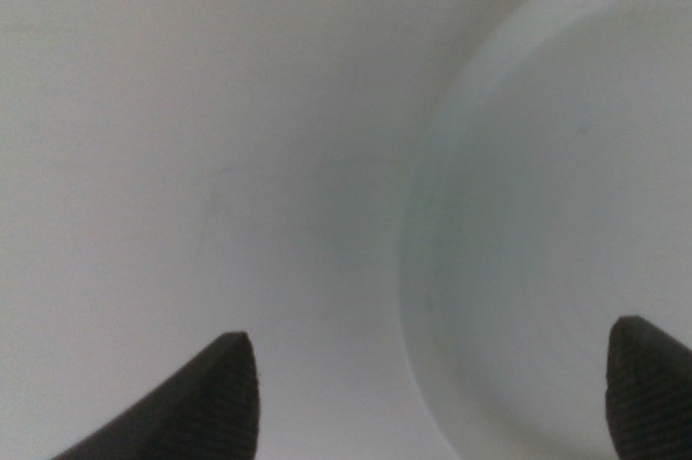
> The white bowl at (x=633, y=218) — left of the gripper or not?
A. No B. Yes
A
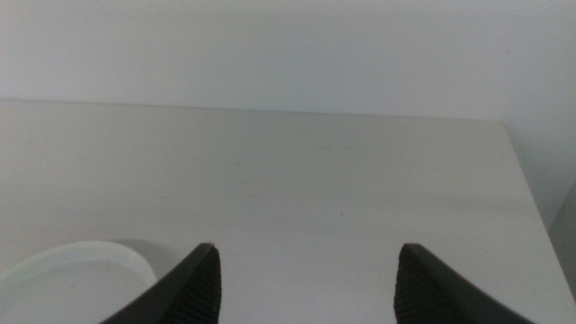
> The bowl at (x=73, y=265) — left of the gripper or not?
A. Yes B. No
A
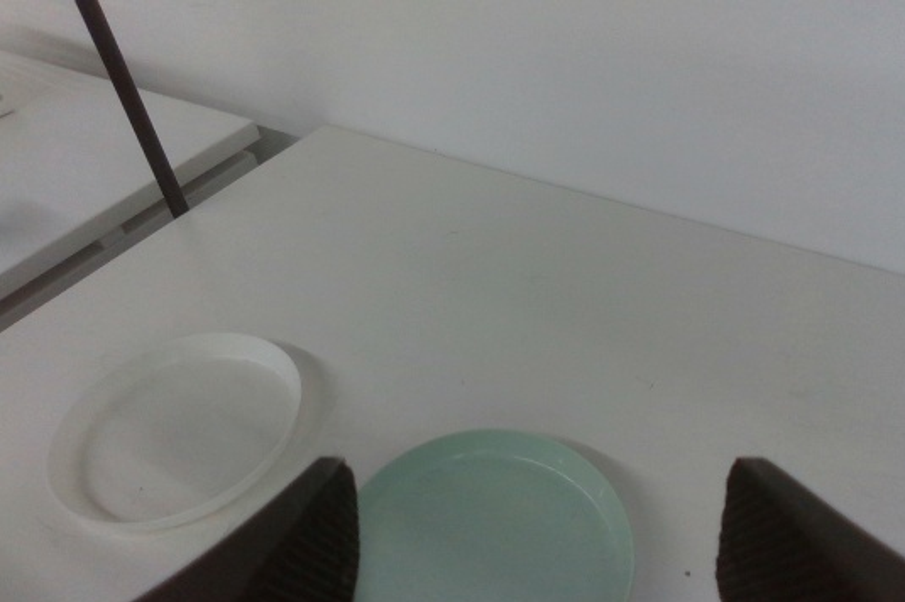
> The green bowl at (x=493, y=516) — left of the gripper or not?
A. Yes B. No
A
